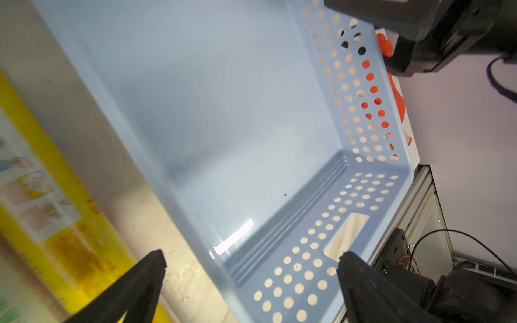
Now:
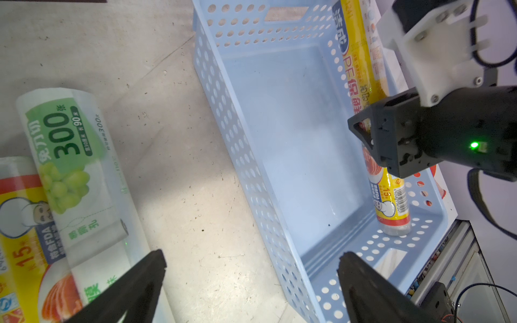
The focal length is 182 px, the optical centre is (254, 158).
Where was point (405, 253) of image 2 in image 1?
[367, 217]
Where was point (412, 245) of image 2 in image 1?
[375, 208]
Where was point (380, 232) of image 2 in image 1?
[342, 195]
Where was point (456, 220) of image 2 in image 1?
[418, 166]
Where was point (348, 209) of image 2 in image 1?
[309, 171]
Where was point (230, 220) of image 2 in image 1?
[142, 213]
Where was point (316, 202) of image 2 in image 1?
[269, 170]
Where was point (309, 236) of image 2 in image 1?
[260, 211]
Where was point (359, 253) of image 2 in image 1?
[319, 222]
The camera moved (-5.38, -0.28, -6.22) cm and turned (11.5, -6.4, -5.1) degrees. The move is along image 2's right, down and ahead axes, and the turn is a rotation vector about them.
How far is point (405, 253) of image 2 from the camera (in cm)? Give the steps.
Match in image 1: (367, 217)
Lens distortion: small, but non-square pixels can throw off triangulation
Depth ≈ 23.5 cm
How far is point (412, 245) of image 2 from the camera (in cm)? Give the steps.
Match in image 1: (375, 208)
Lens distortion: small, but non-square pixels can throw off triangulation
Depth ≈ 23.7 cm
